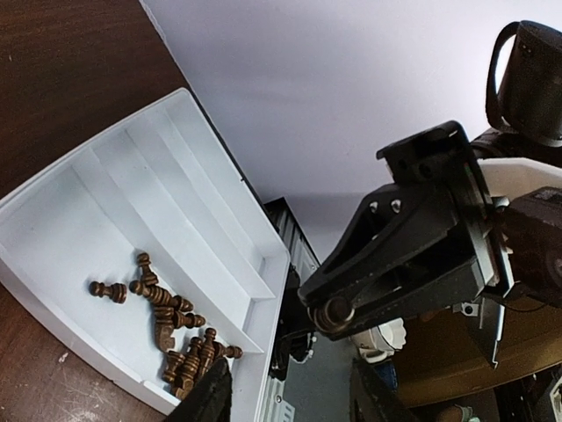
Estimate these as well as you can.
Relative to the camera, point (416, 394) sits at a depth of 2.297 m.
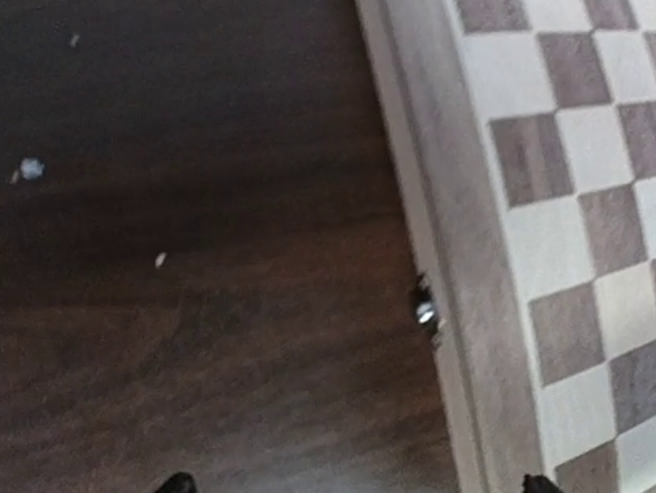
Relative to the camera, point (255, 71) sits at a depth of 0.180 m.
